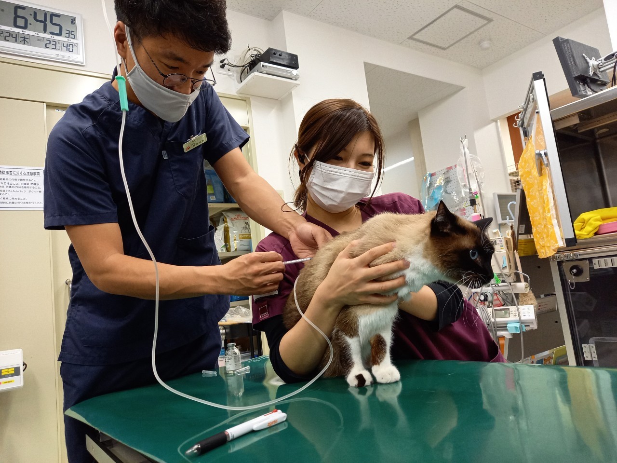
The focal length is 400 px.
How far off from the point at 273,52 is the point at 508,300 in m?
2.62

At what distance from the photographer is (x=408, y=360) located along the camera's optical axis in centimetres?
122

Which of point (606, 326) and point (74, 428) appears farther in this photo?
point (606, 326)

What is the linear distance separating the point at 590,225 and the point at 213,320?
2040 mm

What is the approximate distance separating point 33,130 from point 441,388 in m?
2.90

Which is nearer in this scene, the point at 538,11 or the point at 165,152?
the point at 165,152

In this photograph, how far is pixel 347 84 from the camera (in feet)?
13.3

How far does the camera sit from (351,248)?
1.09 metres

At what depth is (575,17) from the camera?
4.40 metres

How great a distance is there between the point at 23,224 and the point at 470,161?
361 cm

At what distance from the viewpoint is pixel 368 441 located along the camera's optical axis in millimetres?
613

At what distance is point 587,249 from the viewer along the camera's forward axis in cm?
218

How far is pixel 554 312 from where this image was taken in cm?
304

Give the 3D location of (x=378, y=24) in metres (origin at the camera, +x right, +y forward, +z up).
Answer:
(0.74, 4.19, 2.18)

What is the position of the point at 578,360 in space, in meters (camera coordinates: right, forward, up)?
(1.57, 2.31, -0.75)

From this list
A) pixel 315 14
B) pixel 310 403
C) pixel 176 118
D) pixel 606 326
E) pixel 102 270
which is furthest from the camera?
pixel 315 14

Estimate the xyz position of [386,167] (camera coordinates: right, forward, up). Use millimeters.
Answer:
(1382, 7023, 1135)

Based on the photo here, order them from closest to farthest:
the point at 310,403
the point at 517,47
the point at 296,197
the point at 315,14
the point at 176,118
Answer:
the point at 310,403, the point at 176,118, the point at 296,197, the point at 315,14, the point at 517,47

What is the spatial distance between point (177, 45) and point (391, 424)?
3.22 ft

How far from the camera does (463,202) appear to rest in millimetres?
4129

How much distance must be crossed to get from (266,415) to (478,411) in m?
0.38

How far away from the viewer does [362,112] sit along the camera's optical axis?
139cm

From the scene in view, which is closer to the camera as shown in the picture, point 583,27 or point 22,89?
point 22,89
